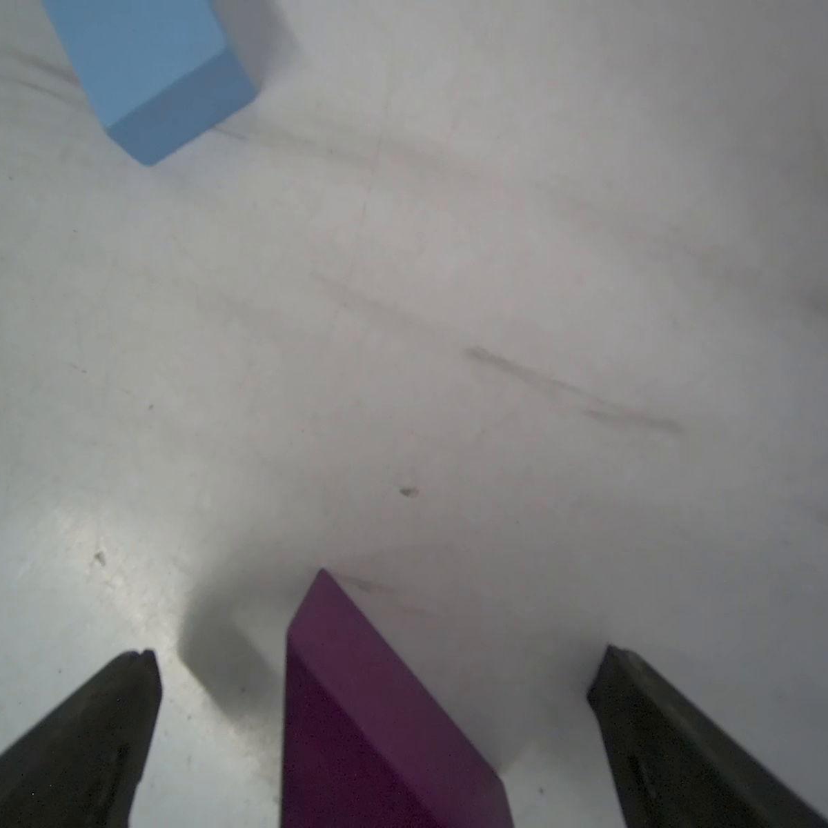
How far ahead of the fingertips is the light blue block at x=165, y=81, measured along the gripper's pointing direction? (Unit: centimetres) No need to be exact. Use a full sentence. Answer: Along the tool axis, the light blue block at x=165, y=81 sits beyond the tool tip by 4 cm.
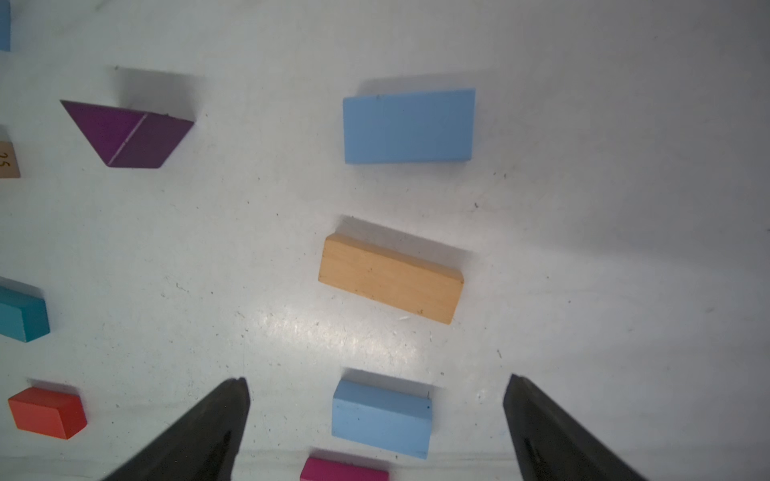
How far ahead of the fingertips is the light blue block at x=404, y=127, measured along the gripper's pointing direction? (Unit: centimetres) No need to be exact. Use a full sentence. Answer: Along the tool axis, the light blue block at x=404, y=127 sits beyond the tool tip by 7 cm.
